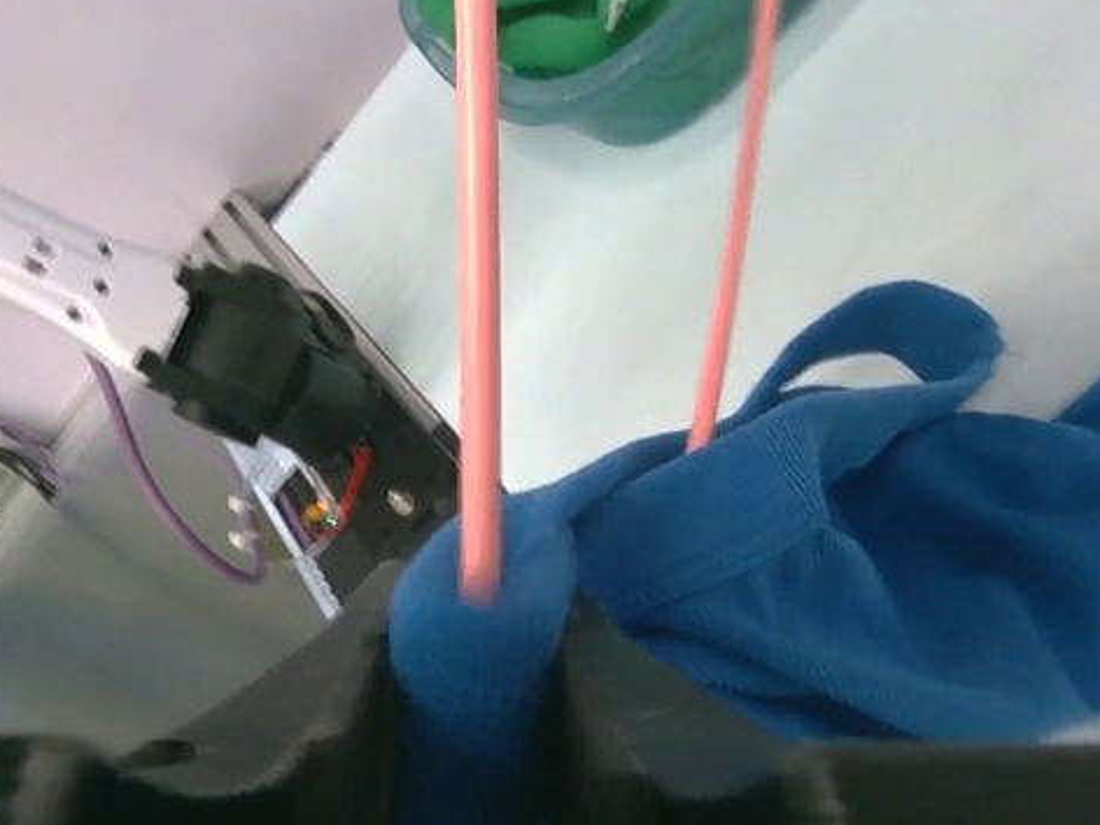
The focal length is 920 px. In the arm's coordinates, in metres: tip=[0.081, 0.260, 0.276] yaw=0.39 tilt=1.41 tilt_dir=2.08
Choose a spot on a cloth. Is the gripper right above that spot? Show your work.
Cloth: at (935, 546)
Going straight down, the gripper lands at: (902, 786)
Gap right in the picture ≈ 0.036 m
Gap up in the picture ≈ 0.073 m
Picture right, in the arm's axes = (cos(yaw), sin(yaw)) = (cos(0.39), sin(0.39)) = (0.925, 0.380)
Picture up, in the arm's axes = (-sin(yaw), cos(yaw)) = (-0.380, 0.925)
Move = gap right × picture right + gap up × picture up = 0.036 × (0.925, 0.380) + 0.073 × (-0.380, 0.925) = (0.006, 0.081) m
New position = tip + move = (0.081, 0.260) + (0.006, 0.081) = (0.087, 0.341) m
Distance to move = √(0.006² + 0.081²) = 0.081 m
Lined up (within 0.02 m)? 0.081 ≥ 0.02, so no
